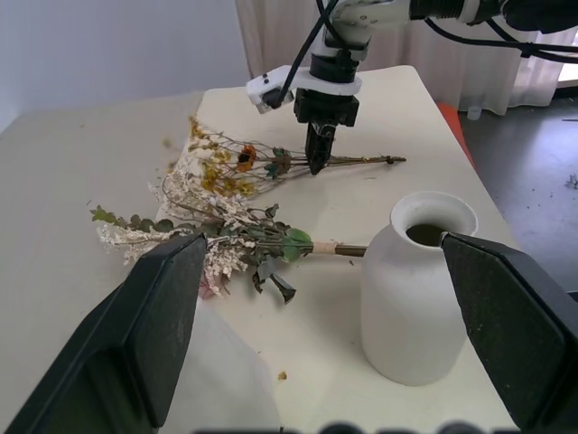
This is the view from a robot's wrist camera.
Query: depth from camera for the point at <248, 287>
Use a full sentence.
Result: From where the picture was taken, the point at <248, 287> is about 34.0 centimeters away.
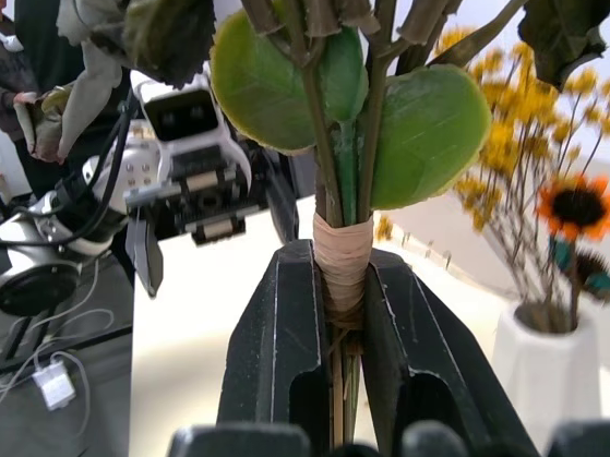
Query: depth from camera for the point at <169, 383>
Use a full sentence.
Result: From where the picture was taken, the point at <169, 383> is about 41.9 centimeters away.
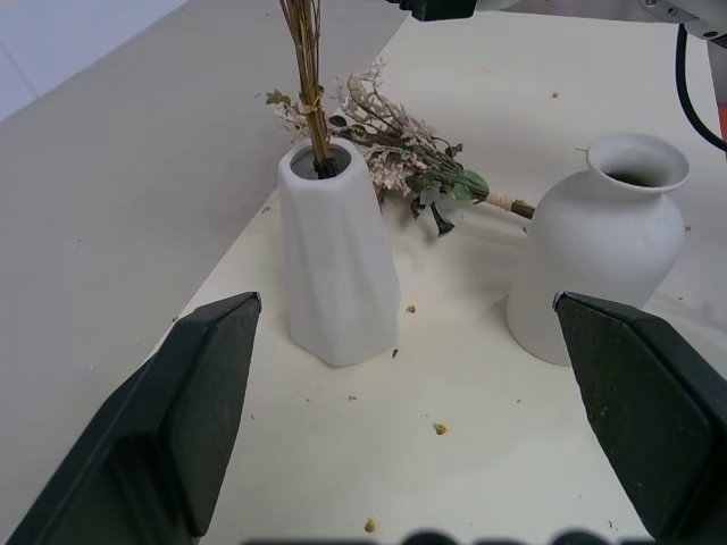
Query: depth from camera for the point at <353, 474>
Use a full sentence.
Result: From where the picture was taken, the point at <353, 474> is about 23.9 centimeters away.
